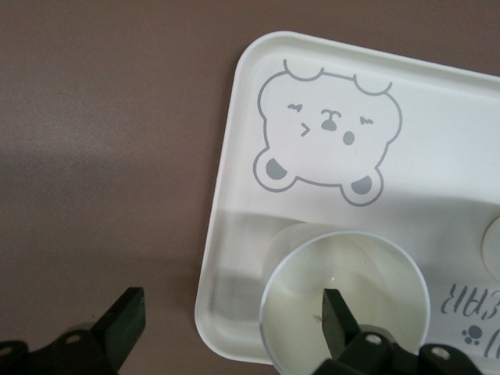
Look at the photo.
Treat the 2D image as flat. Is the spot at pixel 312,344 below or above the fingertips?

Below.

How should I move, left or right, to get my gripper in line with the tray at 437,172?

right

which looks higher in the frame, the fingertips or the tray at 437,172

The tray at 437,172.

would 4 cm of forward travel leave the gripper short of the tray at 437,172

Yes.

